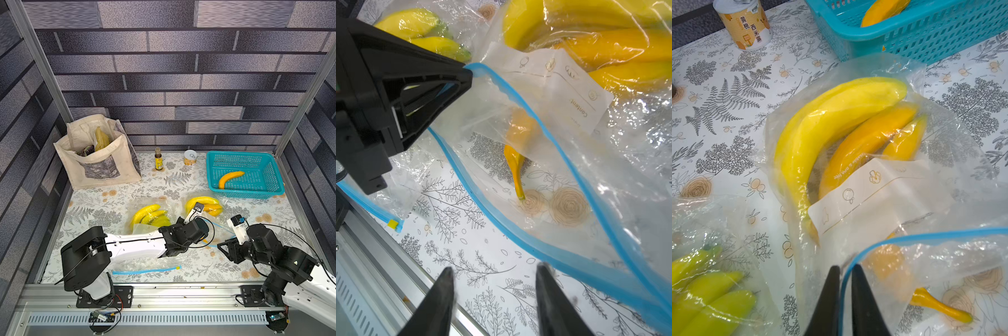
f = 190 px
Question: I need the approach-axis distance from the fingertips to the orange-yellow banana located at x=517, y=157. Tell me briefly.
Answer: 132 millimeters along the approach axis.

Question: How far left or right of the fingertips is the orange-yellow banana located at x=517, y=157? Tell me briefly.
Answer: Should be 28 millimeters right.

